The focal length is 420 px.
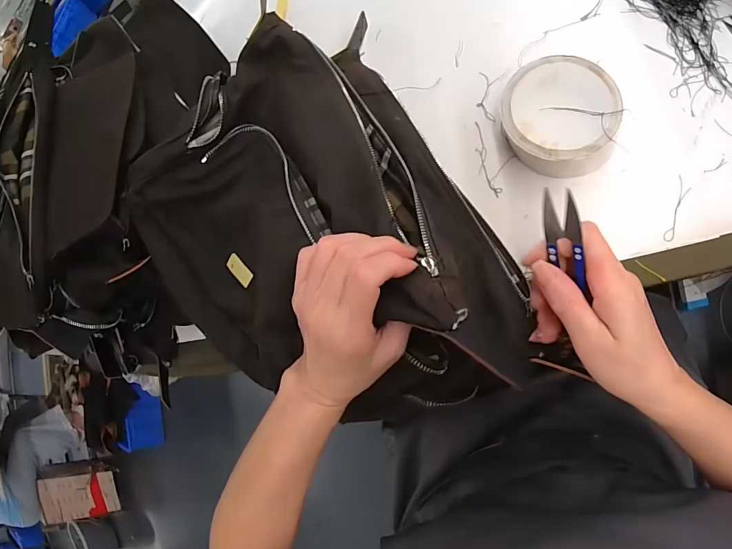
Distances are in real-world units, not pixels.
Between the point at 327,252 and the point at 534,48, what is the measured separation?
0.257 m

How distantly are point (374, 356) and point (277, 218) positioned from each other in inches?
4.72

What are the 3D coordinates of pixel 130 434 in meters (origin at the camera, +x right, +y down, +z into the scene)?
(-0.941, 0.597, 1.352)

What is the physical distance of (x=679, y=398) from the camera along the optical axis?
0.640 ft

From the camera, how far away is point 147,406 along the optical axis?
1390 millimetres

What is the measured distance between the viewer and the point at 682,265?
245 millimetres

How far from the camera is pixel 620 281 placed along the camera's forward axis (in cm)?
20.4

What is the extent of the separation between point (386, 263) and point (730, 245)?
255 mm

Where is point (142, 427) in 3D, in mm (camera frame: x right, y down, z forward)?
(-890, 571, 1380)

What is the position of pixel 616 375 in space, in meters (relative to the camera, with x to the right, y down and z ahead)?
(0.138, 0.060, 0.204)

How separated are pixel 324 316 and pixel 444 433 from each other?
0.242 metres

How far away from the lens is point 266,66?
12.95 inches

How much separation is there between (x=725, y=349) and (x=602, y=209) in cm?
82.6

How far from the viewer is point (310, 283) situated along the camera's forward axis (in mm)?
263

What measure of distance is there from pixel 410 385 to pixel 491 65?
0.279 metres

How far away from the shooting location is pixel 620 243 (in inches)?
10.57

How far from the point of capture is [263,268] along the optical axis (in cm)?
31.8

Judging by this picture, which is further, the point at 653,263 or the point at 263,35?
the point at 263,35

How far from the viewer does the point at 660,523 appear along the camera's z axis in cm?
17.3
